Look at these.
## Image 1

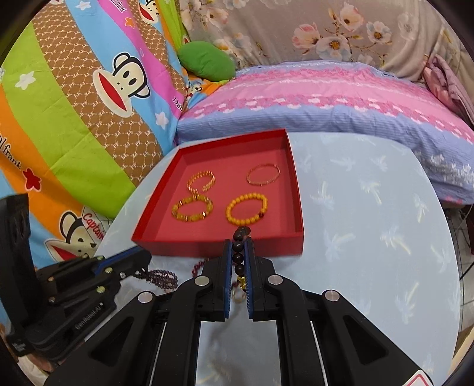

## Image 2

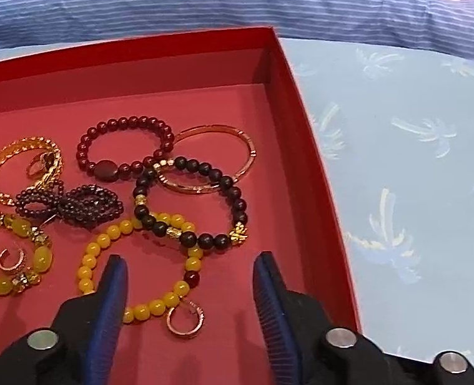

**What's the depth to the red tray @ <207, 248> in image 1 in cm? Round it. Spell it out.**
Twenty-two centimetres.

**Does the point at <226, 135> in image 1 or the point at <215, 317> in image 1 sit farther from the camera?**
The point at <226, 135> in image 1.

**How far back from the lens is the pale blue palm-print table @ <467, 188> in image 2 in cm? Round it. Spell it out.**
Twenty-one centimetres.

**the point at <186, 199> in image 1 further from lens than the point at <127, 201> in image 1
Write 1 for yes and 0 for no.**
0

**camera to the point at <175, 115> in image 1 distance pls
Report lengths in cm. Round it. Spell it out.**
Fifty-six centimetres.

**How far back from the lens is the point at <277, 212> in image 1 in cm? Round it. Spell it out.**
Twenty-six centimetres.

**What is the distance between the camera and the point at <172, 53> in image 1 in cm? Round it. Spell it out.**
Sixty-one centimetres.

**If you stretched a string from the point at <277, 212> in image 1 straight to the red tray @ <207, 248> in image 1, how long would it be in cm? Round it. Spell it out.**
Eleven centimetres.

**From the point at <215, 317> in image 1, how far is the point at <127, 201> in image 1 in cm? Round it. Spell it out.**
Forty-three centimetres.

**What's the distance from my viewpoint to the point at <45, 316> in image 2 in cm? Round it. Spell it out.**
Seventeen centimetres.

